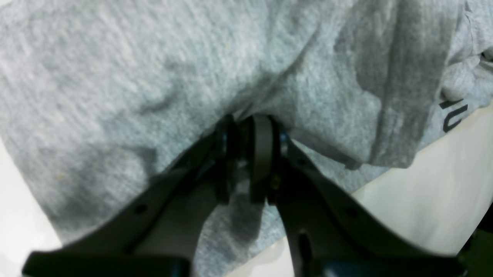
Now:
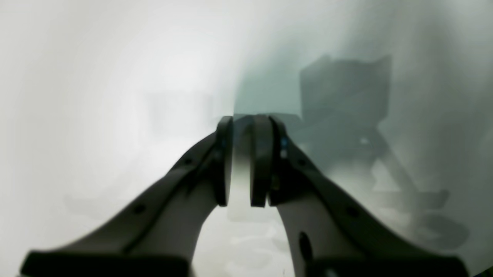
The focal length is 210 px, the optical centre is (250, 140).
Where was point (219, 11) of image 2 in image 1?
out of view
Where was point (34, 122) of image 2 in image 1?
out of view
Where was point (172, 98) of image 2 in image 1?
out of view
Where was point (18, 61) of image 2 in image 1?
out of view
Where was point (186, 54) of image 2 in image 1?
out of view
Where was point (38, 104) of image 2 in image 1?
out of view
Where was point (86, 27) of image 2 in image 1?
out of view
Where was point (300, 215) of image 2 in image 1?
on the gripper
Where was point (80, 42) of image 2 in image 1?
out of view
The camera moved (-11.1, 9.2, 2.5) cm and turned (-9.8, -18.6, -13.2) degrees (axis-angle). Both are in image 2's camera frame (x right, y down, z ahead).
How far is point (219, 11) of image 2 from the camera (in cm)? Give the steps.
Match in image 1: out of view, so can't triangulate
Depth by eye: about 10.5 cm
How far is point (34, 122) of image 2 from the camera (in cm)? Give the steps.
Match in image 1: out of view, so can't triangulate
Depth by eye: about 12.7 cm
